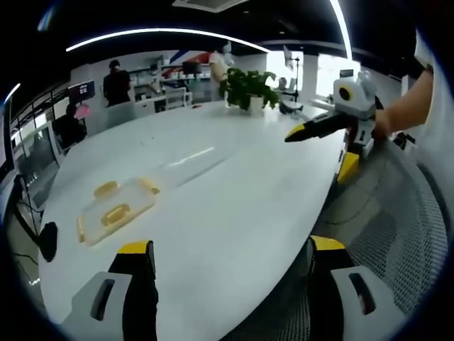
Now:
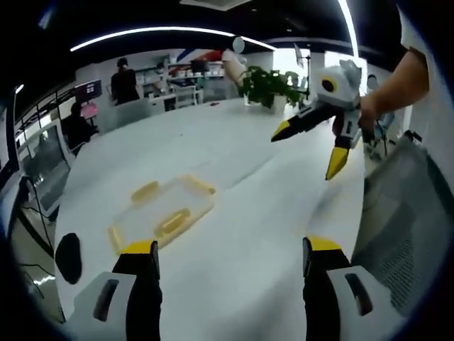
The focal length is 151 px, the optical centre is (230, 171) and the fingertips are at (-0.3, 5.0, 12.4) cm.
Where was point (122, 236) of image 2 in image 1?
[84, 224]
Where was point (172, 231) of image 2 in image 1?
[115, 222]
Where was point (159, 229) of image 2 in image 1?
[105, 218]
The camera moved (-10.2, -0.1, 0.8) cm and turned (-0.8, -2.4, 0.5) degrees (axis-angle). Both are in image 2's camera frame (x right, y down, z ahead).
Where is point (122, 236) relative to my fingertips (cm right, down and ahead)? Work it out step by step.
Same point in image 1: (84, 224)
Lens distortion: too large to triangulate
Depth: about 18.2 cm
Right of the camera: about -17.7 cm
Down from the camera: about 10.7 cm
From the fingertips = (right, down, depth) - fingertips = (-17.7, 10.7, 18.2) - (-0.3, 5.0, 12.4) = (-17.4, 5.7, 5.8) cm
Would closing now pinch that exact spot? no
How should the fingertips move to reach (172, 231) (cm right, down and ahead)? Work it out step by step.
Same point in image 1: (115, 222)
Lens distortion: too large to triangulate
Depth: about 18.6 cm
Right of the camera: about -8.1 cm
Down from the camera: about 8.4 cm
From the fingertips = (right, down, depth) - fingertips = (-8.1, 8.4, 18.6) - (-0.3, 5.0, 12.4) = (-7.8, 3.4, 6.2) cm
Would closing now pinch that exact spot? no
